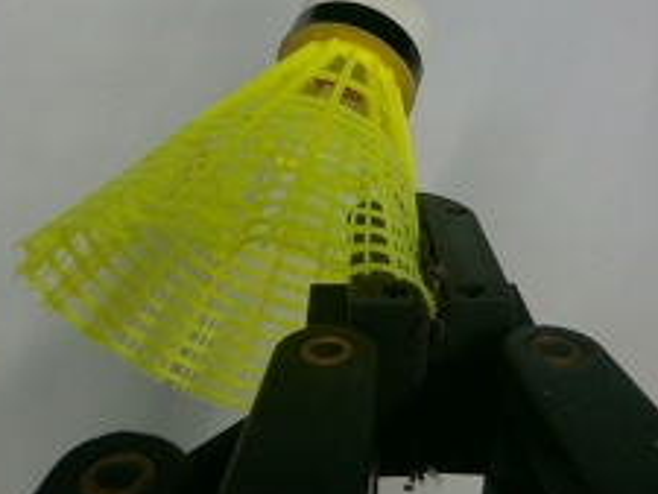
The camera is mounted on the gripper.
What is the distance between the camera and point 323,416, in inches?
2.5 inches.

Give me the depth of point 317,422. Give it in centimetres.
6.3 centimetres.

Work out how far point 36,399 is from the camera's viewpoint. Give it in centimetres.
20.3 centimetres.

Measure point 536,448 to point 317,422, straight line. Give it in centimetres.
2.3 centimetres.

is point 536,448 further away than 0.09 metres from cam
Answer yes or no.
No.

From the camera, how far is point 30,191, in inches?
8.4 inches.

